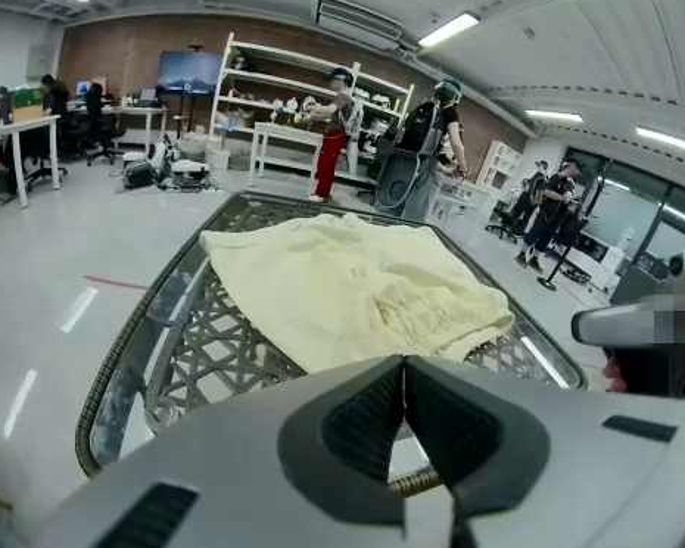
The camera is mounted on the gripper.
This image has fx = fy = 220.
- What's the 3D distance the shorts @ (357,290) to the spot at (190,289)? Measure in metres. No need to be exact. Answer in a sentence.
- It comes to 0.2 meters.
- Could you tell me how far apart the spot at (535,233) and the spot at (229,189) really are? Measure in metres. No need to be exact. Tell me briefly.
- 3.9 meters or so.
- How far is it from the spot at (271,317) over to the spot at (217,204)? Measure in metres. No need to be exact. Answer in a sentence.
- That's roughly 2.2 meters.
- What distance is the spot at (217,204) from the camera at? Measure in metres. No need to be exact. Tell me briefly.
- About 2.0 meters.
- From where this photo was taken, how far away is the shorts @ (357,290)? Measure in metres. No need to be exact. Tell me briefly.
- 0.3 meters or so.
- what depth is the spot at (190,289) at
Measure in metres. No need to be exact. Tell me briefly.
- 0.3 meters, roughly.
- The spot at (280,143) is how far from the camera? Measure in metres. No need to be exact. Answer in a sentence.
- It's roughly 3.5 meters from the lens.
- Say the depth of the spot at (535,233). Measure in metres. No need to be exact. Tell me briefly.
- 2.3 meters from the camera.
